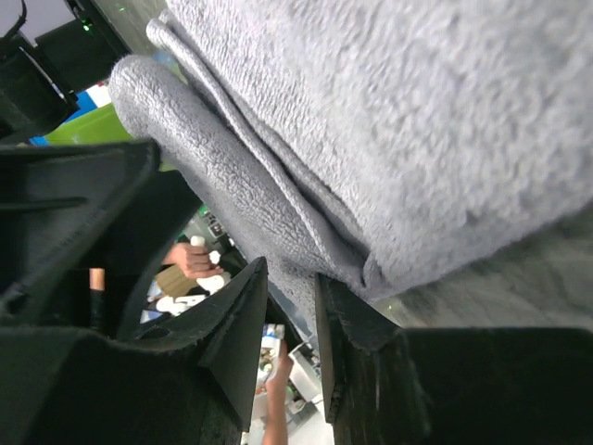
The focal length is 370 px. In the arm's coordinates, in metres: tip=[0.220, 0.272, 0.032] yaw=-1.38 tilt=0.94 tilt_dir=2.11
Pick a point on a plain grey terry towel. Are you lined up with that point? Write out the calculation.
Plain grey terry towel: pixel (422, 127)
Going straight down, the gripper lands at: (290, 265)
Gap right in the picture ≈ 0.021 m
Gap up in the picture ≈ 0.098 m
Picture right, in the arm's axes = (cos(yaw), sin(yaw)) = (cos(-1.38), sin(-1.38)) = (0.190, -0.982)
Picture up, in the arm's axes = (-sin(yaw), cos(yaw)) = (0.982, 0.190)
Move = gap right × picture right + gap up × picture up = 0.021 × (0.190, -0.982) + 0.098 × (0.982, 0.190) = (0.100, -0.002) m
Goal = tip + move = (0.220, 0.272) + (0.100, -0.002) = (0.320, 0.270) m
Distance to move = √(0.100² + (-0.002)²) = 0.100 m
Lined up (within 0.02 m)? 0.100 ≥ 0.02, so no
